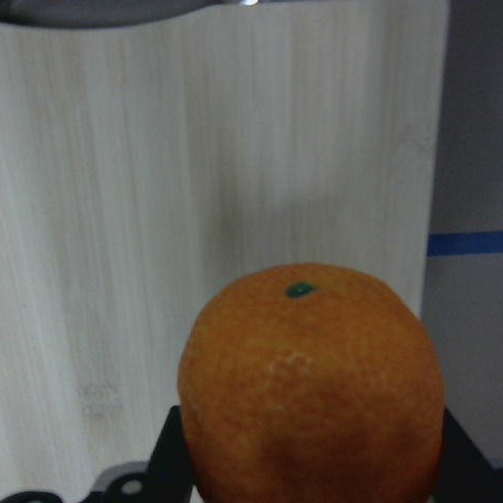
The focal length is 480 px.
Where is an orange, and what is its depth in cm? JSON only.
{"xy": [311, 388], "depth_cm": 11.1}
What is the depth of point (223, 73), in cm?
18.0
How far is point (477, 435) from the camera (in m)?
0.257
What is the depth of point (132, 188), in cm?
19.1
